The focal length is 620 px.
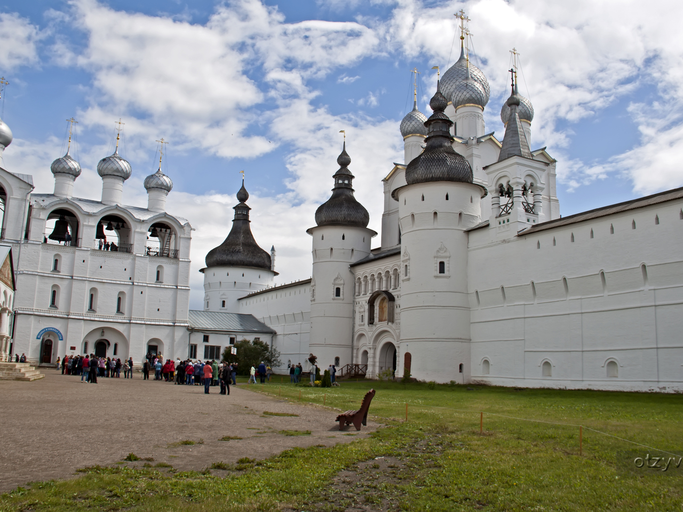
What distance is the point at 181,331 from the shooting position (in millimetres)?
43483

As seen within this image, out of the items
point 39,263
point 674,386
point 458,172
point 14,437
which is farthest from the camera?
point 39,263

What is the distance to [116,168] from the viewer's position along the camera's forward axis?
4371 cm

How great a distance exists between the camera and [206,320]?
48518 mm

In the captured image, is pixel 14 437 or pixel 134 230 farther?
pixel 134 230

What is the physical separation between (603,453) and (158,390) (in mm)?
15345

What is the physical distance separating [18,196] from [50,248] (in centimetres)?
384

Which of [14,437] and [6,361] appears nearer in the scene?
[14,437]

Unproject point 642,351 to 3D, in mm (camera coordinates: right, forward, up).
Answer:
(10688, 21952, -3404)

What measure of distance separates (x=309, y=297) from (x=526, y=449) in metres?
36.8

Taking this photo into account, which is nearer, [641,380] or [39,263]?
[641,380]

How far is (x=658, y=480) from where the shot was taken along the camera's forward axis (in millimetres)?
7110

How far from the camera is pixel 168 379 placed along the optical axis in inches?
1140

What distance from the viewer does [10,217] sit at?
124ft

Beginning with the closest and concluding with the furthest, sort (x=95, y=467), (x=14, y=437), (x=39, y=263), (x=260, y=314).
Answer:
1. (x=95, y=467)
2. (x=14, y=437)
3. (x=39, y=263)
4. (x=260, y=314)

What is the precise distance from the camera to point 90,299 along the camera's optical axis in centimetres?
4112

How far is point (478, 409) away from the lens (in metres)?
15.4

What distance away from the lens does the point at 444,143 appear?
33.6 meters

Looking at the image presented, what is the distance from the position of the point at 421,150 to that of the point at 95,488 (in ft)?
127

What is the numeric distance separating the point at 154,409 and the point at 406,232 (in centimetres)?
2121

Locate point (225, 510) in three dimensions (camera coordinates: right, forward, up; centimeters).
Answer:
(-107, 571, -236)

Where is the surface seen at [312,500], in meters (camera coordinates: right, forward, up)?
(-0.29, 6.22, -2.47)

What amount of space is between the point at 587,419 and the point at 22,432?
10677 mm
